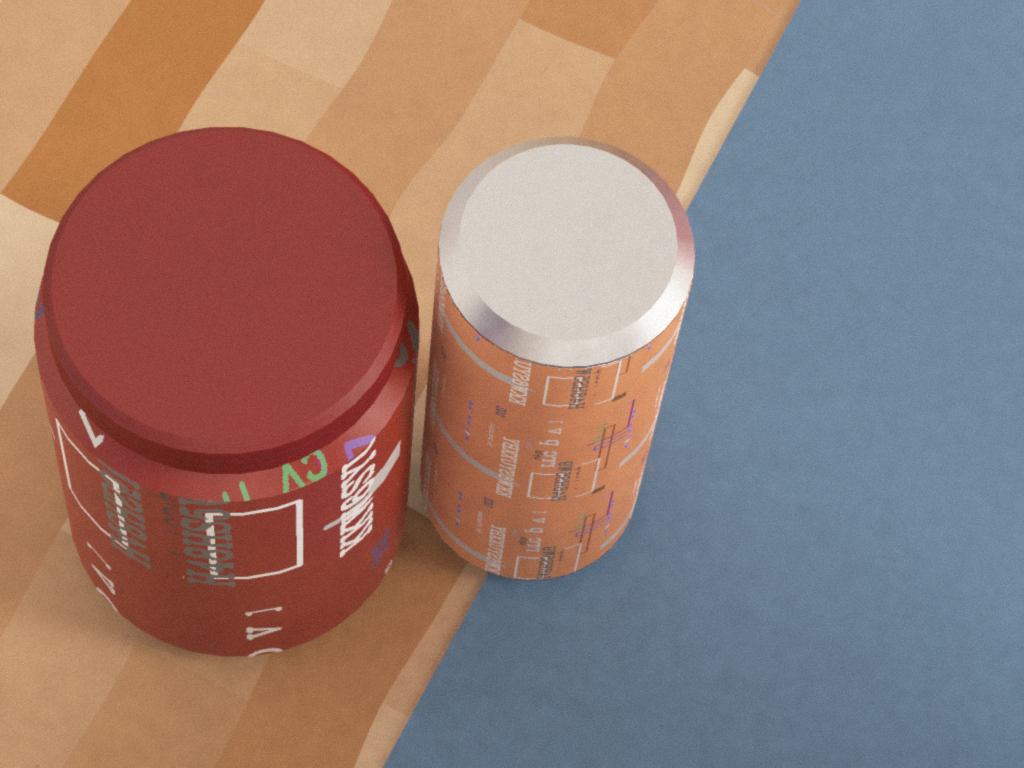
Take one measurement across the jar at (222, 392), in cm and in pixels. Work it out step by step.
True size ~ 7.8 cm
Opposite edges: (43, 392), (415, 392)
Size in pixels = 415 - 43 = 372 px
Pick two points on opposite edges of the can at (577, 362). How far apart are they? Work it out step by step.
True size ~ 5.2 cm
Opposite edges: (430, 344), (668, 373)
Size in pixels = sqrt((668 - 430)**2 + (373 - 344)**2) = 240 px
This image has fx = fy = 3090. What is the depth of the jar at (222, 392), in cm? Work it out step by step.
Distance from the camera = focal length * true size / size in pixels = 3090 * 7.8 / 372 = 64.8 cm
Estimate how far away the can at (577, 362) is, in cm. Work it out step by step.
Distance from the camera = focal length * true size / size in pixels = 3090 * 5.2 / 240 = 67.0 cm
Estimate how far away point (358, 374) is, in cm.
63.2
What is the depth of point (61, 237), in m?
0.64
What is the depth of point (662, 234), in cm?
63.7
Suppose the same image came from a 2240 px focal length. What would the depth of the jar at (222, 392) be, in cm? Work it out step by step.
Distance from the camera = focal length * true size / size in pixels = 2240 * 7.8 / 372 = 47.0 cm
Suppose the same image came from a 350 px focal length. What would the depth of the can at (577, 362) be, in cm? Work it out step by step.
Distance from the camera = focal length * true size / size in pixels = 350 * 5.2 / 240 = 7.6 cm
